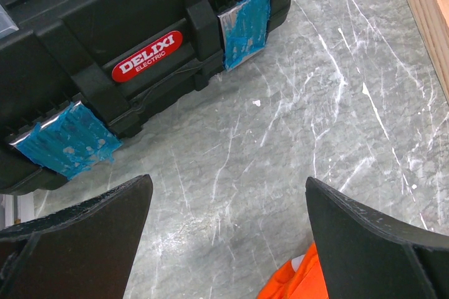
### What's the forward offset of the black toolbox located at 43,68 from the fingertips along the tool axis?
In the gripper's forward direction, the gap from the tips to the black toolbox located at 43,68 measures 92 millimeters.

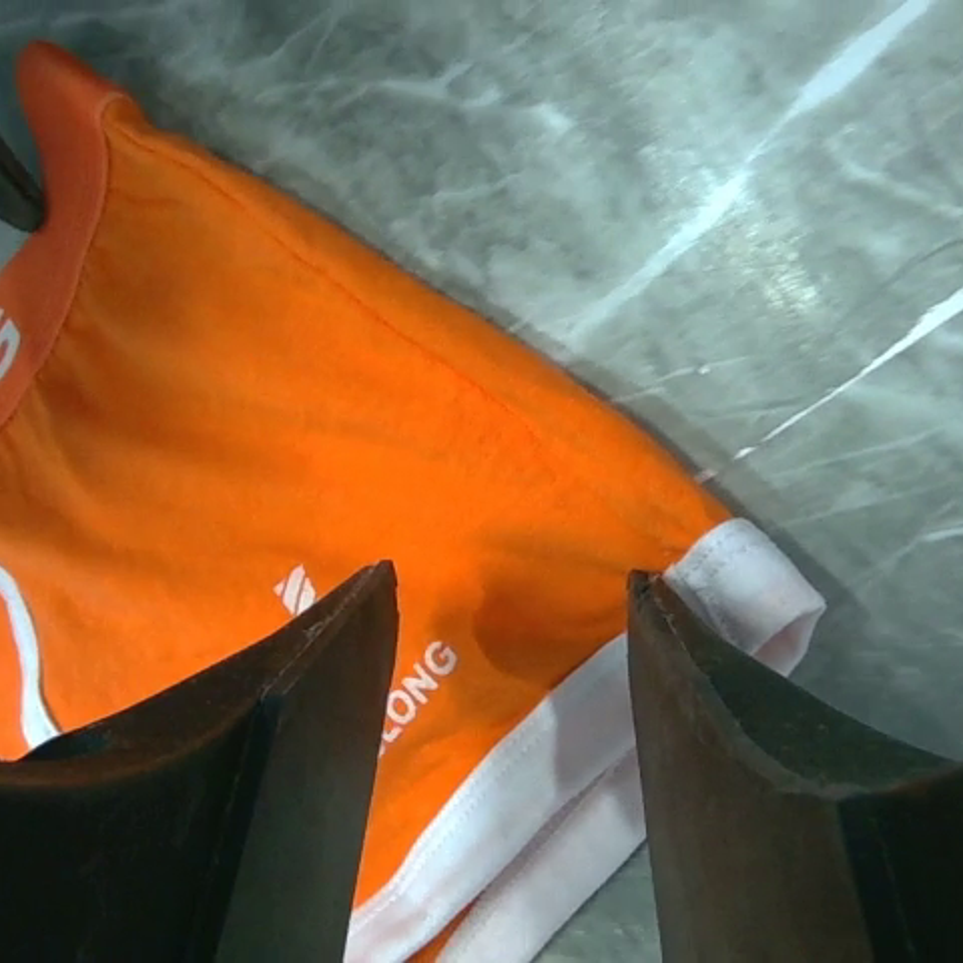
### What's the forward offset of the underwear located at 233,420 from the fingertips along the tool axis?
In the gripper's forward direction, the gap from the tips to the underwear located at 233,420 measures 44 millimeters.

